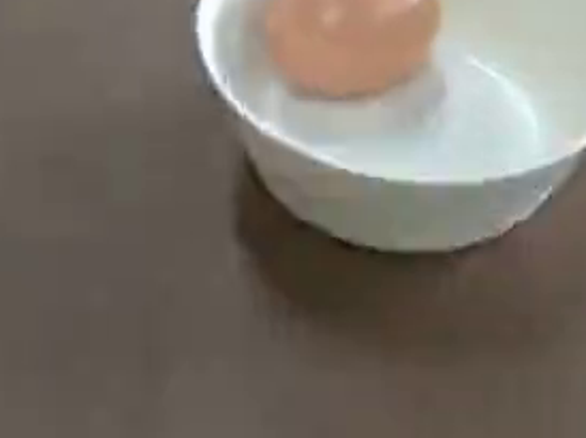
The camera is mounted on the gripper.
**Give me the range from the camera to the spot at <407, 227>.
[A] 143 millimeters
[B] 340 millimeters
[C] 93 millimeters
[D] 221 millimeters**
D

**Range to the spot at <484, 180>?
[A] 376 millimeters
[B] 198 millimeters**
B

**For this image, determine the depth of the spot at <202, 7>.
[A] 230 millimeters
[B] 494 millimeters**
A

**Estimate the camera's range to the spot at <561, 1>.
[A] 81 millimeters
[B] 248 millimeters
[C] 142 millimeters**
B

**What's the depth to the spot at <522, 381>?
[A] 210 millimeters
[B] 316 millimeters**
A

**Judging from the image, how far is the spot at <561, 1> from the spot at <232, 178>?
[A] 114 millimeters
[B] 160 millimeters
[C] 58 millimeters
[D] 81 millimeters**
A

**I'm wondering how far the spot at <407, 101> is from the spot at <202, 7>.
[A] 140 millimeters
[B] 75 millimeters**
B

